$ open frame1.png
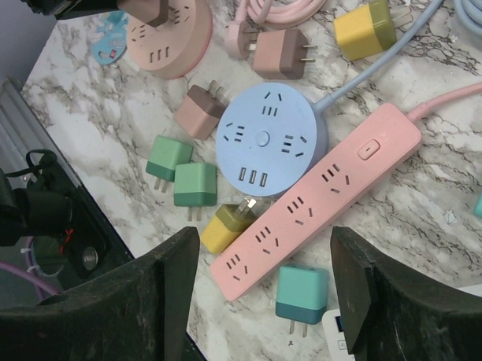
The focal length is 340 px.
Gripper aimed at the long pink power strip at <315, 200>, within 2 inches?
No
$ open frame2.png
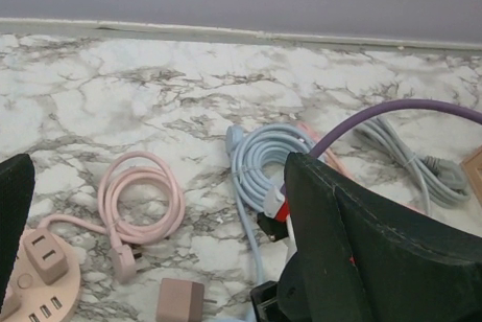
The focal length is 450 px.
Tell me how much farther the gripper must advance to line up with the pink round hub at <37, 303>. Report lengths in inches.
About 2.0 inches
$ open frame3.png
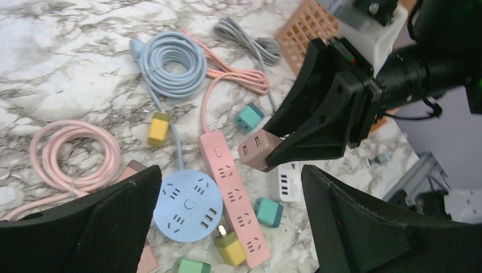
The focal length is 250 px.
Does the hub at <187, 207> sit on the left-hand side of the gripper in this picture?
Yes
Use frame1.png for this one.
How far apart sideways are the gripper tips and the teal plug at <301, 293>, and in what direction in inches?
Right 1.0 inches
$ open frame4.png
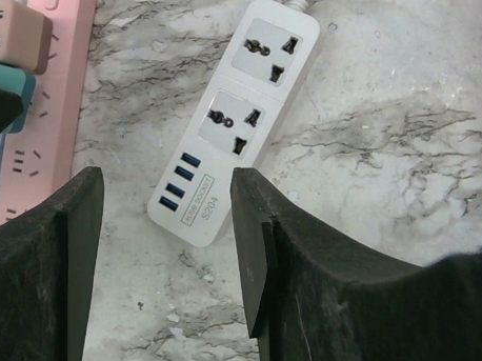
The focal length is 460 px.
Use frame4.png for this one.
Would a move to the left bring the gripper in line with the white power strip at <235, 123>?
No
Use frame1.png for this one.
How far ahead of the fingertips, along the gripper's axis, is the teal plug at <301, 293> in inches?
About 1.5 inches
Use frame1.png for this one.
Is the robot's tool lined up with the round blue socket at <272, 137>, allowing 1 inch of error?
No
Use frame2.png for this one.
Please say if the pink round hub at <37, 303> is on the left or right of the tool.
Left
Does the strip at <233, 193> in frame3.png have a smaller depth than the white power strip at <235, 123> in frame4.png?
No
